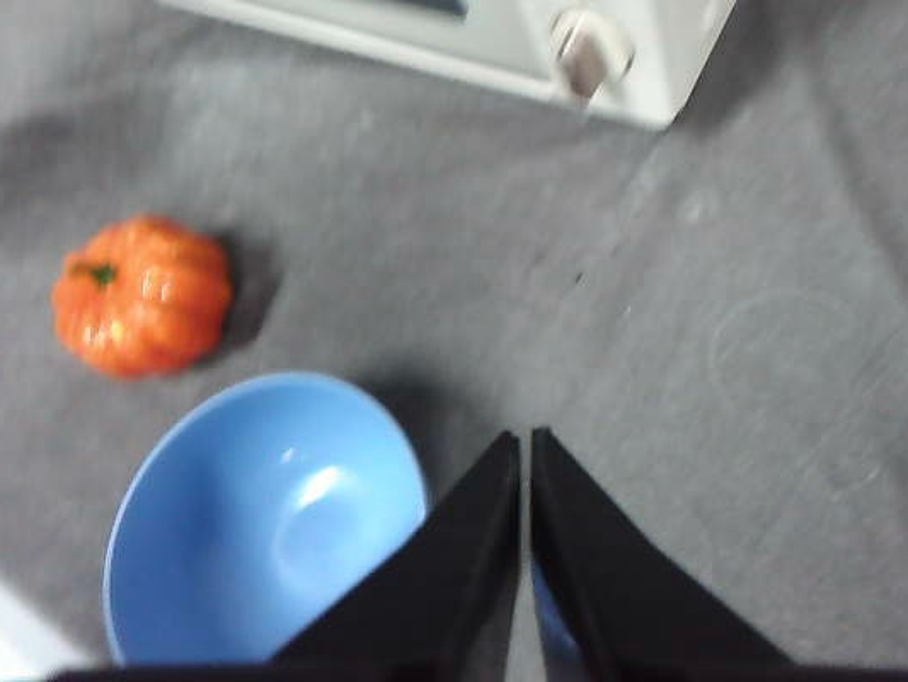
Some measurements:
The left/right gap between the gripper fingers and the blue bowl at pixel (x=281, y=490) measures 11.1 cm left.
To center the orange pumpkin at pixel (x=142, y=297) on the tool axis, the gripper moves 18.1 cm left and 7.3 cm down.
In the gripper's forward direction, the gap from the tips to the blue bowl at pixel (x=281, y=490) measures 19.1 cm.
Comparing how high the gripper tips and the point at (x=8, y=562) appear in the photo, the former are higher.
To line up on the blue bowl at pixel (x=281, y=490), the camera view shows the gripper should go down.
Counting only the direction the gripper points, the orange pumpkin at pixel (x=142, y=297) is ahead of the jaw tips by 23.5 cm.
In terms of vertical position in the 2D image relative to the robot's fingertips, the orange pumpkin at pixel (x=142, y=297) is further up.
